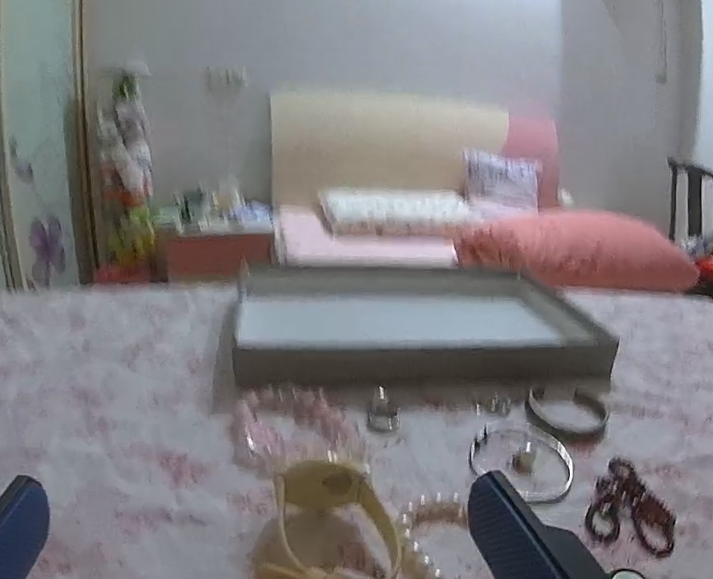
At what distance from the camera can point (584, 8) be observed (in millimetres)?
2315

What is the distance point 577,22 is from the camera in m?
2.334

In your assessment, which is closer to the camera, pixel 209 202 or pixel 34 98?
pixel 34 98

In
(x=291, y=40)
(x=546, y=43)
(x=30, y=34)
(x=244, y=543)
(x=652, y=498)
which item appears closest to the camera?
(x=244, y=543)

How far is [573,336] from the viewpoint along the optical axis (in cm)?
46.5

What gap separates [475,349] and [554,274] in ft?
3.426

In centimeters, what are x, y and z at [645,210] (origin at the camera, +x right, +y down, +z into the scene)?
(181.7, -51.7, 275.0)

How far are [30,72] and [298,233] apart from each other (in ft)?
3.966

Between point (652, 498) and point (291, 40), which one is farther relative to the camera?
point (291, 40)

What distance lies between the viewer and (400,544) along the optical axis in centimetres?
21.0

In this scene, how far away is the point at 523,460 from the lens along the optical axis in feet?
0.936

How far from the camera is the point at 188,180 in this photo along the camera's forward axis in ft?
7.290

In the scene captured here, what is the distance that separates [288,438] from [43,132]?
1854mm

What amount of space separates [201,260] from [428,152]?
115.7 centimetres

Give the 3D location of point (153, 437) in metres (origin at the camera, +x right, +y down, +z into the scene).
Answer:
(-0.124, 0.091, 0.284)

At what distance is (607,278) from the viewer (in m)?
1.324

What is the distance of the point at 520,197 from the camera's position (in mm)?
2361

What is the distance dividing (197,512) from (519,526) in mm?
193

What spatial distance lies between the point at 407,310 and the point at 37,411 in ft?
1.172

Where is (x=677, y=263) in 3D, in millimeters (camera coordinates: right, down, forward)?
(1005, -105, 1340)

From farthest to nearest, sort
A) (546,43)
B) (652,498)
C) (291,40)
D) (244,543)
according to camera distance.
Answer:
(546,43)
(291,40)
(652,498)
(244,543)

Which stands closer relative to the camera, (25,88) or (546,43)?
(25,88)

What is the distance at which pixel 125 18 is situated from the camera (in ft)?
6.305
